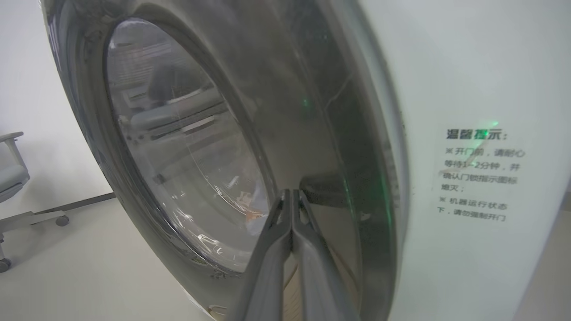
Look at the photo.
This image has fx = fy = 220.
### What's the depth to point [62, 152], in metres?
1.284 metres.

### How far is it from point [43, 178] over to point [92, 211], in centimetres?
37.6 centimetres.

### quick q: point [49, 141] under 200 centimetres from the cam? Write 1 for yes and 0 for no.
1

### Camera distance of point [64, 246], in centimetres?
99.9 centimetres.

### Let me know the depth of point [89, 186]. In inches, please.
55.3 inches.

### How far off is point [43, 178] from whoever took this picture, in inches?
51.9 inches.

